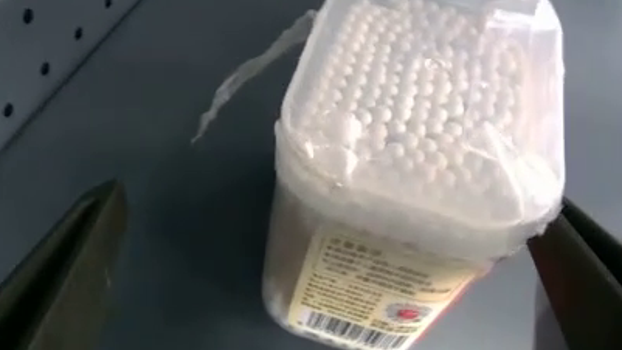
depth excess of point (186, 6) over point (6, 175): 82 millimetres
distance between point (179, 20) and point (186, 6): 13 millimetres
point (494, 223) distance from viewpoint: 103 millimetres
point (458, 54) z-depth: 130 millimetres
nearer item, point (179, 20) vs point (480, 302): Point (480, 302)
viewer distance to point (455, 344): 182 millimetres
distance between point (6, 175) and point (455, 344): 186 millimetres
